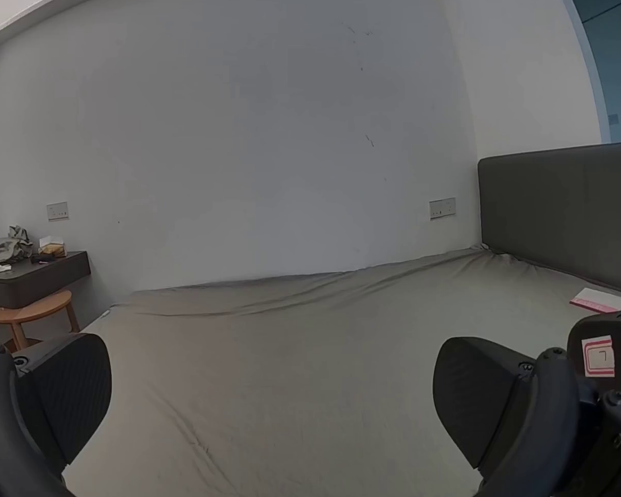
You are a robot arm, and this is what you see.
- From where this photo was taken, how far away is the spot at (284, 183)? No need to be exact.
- 1.4 m or so.
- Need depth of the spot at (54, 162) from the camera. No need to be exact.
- Looks like 1.2 m.
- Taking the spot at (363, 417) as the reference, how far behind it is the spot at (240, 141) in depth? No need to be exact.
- by 0.8 m
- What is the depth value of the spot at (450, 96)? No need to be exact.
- Roughly 1.4 m.
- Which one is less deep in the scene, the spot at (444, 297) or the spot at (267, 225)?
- Looks like the spot at (444, 297).
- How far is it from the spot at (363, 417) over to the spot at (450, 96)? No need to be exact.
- They're about 1.6 m apart.
